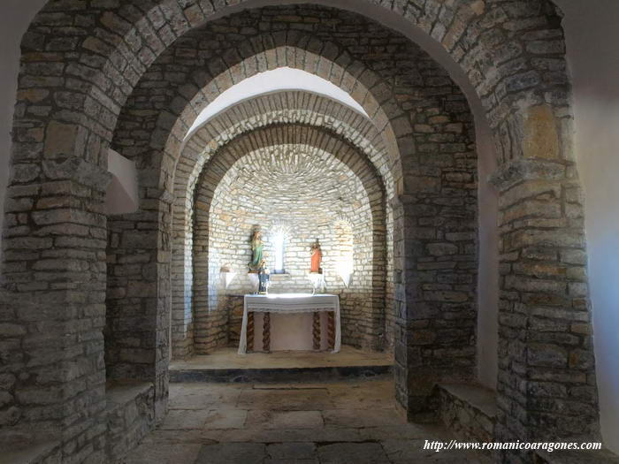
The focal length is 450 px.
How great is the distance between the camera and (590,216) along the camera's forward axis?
3.11 m

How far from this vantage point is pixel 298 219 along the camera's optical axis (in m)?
10.7

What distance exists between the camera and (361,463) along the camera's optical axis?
3967mm

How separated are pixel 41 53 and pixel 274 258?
25.2ft

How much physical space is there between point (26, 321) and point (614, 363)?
4021 mm

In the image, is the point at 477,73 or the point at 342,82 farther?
the point at 342,82

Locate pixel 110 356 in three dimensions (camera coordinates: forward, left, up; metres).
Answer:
(4.93, 2.18, -1.37)

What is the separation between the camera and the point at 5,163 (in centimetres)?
331

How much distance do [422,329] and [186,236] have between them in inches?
183

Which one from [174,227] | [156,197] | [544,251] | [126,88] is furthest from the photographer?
[174,227]

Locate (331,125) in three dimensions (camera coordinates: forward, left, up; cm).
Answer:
(863, -42, 206)

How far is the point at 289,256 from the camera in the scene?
10789 mm

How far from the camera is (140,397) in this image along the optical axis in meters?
4.53

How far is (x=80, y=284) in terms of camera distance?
11.3 ft

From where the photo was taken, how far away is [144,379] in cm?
487

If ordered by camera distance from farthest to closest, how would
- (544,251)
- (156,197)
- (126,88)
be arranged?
(156,197) > (126,88) > (544,251)

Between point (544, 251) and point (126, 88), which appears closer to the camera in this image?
point (544, 251)

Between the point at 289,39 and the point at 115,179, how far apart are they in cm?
264

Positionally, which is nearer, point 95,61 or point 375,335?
point 95,61

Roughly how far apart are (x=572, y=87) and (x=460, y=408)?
307 centimetres

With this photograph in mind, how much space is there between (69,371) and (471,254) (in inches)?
163

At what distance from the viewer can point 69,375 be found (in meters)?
3.25

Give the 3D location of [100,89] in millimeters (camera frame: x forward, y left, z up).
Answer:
(3582, 1671, 1138)
